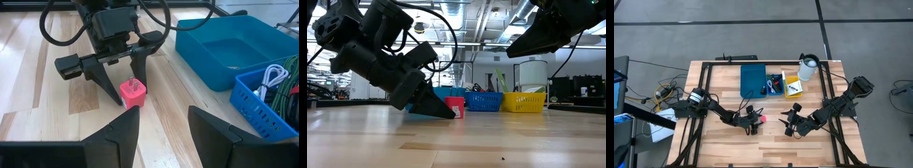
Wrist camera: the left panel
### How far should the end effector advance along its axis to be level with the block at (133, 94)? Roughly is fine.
I'd say 112 millimeters.

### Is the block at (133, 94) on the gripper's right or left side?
Going by the photo, left.

